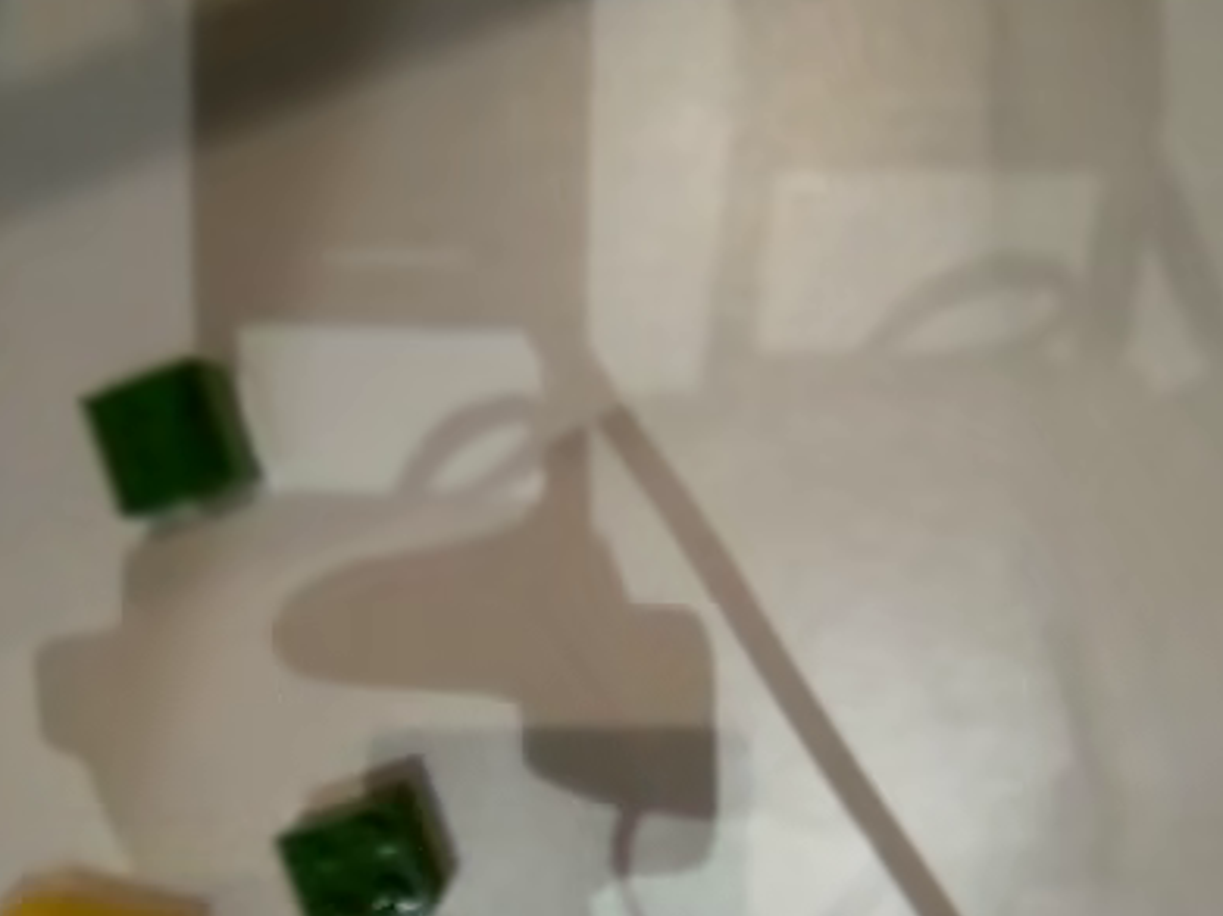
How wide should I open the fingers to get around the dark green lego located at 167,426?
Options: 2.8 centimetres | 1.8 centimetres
1.8 centimetres
